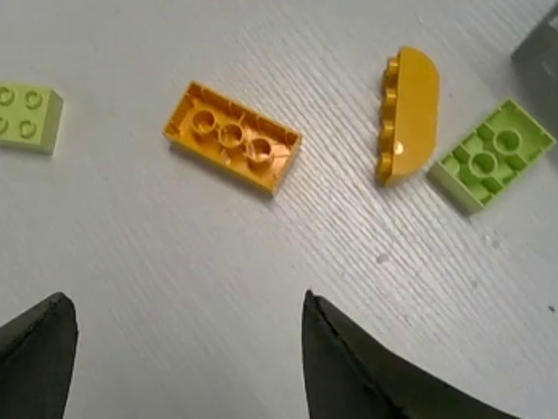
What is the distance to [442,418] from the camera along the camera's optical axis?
8.0cm

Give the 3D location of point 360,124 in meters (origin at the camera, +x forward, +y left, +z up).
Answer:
(0.339, -0.042, 0.044)

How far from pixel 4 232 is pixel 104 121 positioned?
0.083 metres

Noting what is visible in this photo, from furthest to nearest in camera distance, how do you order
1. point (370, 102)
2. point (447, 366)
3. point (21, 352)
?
point (370, 102), point (447, 366), point (21, 352)

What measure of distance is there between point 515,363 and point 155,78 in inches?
9.33

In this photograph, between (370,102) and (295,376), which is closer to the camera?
(295,376)

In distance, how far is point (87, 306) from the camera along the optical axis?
1.073 feet

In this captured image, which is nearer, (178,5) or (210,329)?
(210,329)

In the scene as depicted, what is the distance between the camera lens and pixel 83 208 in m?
0.335

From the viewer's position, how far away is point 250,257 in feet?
1.080

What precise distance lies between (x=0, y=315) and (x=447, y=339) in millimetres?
234

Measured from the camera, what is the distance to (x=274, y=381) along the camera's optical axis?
1.046 ft

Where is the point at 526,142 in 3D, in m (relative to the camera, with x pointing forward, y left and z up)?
(0.319, -0.119, 0.032)

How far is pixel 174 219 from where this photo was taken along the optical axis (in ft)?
1.093

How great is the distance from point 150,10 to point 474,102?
7.15 inches

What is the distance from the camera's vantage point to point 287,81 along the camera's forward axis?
1.127 feet

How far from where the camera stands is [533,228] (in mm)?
328
